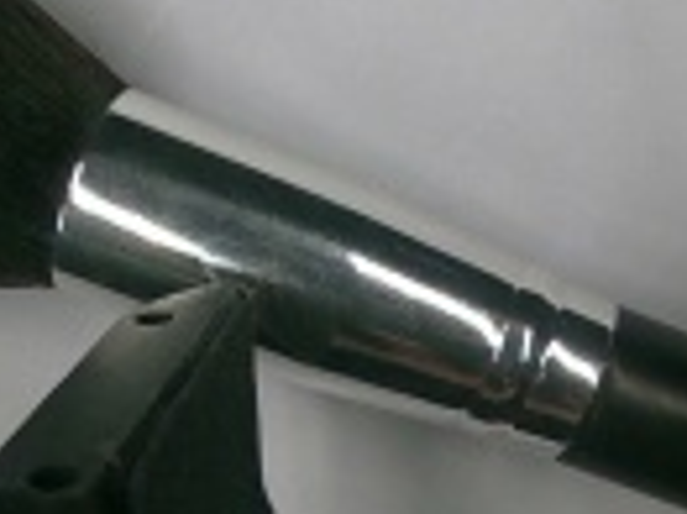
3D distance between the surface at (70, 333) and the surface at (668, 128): 6.7 centimeters
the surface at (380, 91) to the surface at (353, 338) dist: 3.0 centimeters
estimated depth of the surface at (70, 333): 12.7 centimeters
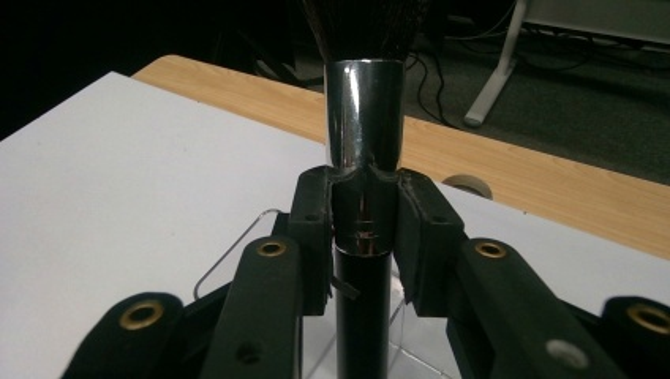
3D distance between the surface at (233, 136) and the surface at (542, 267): 33.2 centimeters
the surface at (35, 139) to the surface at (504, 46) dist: 159.0 centimeters
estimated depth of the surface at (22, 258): 32.3 centimeters
